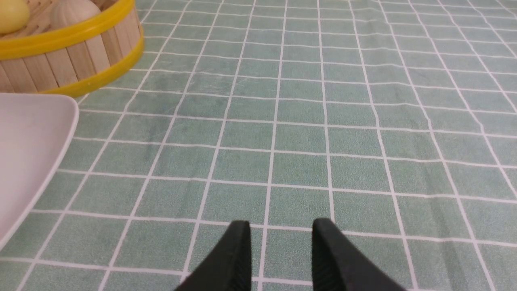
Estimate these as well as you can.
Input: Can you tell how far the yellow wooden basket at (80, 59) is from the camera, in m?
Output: 0.360 meters
